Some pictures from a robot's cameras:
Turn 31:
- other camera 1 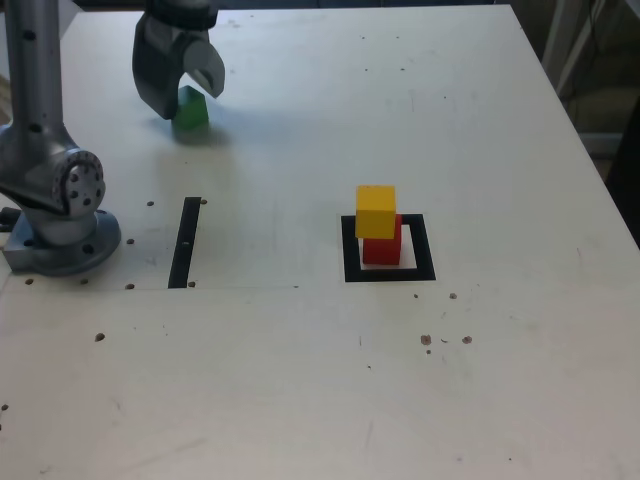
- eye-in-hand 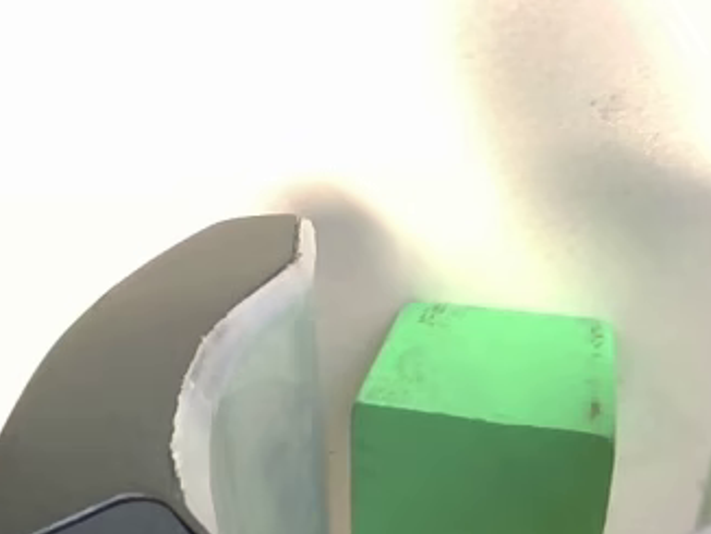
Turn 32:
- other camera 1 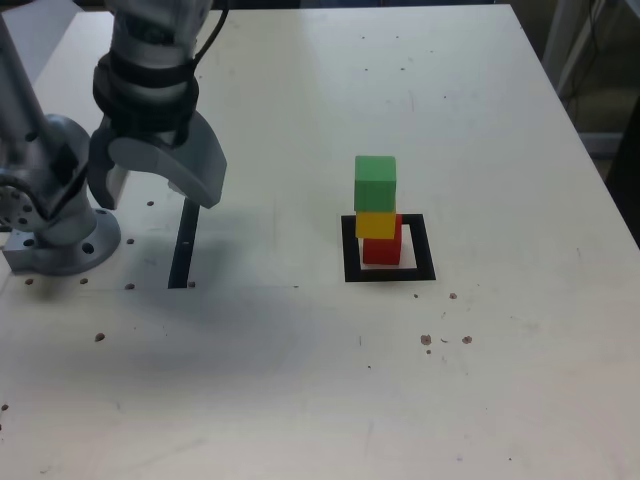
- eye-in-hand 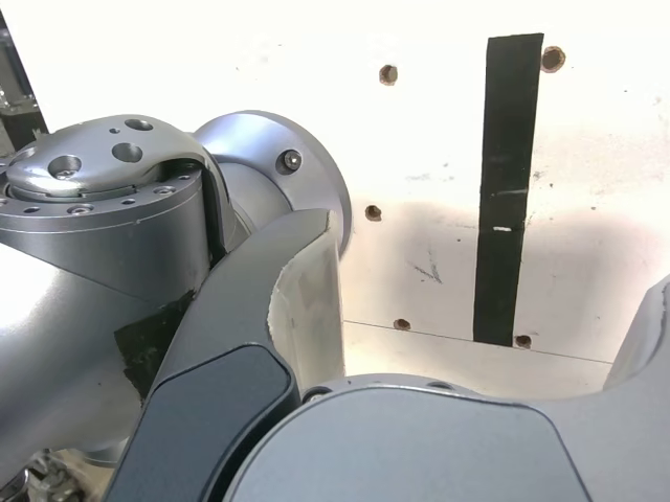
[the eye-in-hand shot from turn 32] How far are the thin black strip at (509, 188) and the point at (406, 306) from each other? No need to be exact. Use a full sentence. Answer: The Euclidean distance from the thin black strip at (509, 188) to the point at (406, 306) measures 9 cm.
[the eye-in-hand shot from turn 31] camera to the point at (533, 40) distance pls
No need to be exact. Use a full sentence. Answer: The distance between the camera and the point at (533, 40) comes out to 15 cm.
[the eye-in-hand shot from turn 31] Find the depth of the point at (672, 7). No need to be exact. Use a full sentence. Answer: The picture puts the point at (672, 7) at a depth of 14 cm.
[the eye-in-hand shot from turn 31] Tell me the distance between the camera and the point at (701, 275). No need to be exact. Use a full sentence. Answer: The distance from the camera to the point at (701, 275) is 15 cm.
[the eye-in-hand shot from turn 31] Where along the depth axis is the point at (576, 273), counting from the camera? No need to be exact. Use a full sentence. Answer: Looking through the camera, the point at (576, 273) is about 16 cm away.
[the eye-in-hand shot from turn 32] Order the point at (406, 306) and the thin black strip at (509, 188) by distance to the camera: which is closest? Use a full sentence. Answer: The point at (406, 306) and the thin black strip at (509, 188) differ in depth, and the closer of them is the thin black strip at (509, 188).
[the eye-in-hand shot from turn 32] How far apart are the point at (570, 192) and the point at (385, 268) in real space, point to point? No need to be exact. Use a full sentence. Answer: The point at (385, 268) lies at a distance from the point at (570, 192) of about 10 cm.
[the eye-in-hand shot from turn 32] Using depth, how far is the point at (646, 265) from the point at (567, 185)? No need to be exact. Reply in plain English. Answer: Straight-line distance, the point at (646, 265) to the point at (567, 185): 5 cm.
